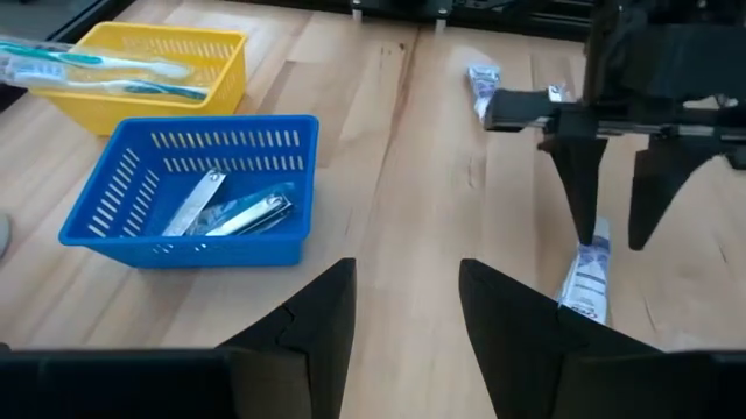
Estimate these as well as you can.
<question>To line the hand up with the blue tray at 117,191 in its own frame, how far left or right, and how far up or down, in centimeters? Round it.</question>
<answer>Go 20 cm to the left and 2 cm down.</answer>
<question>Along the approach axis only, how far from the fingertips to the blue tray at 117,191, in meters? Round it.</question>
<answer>Approximately 0.16 m.</answer>
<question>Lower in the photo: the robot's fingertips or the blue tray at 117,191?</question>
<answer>The robot's fingertips are lower in the photo.</answer>
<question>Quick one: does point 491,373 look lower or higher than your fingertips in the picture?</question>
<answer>Point 491,373 is lower in the picture.</answer>
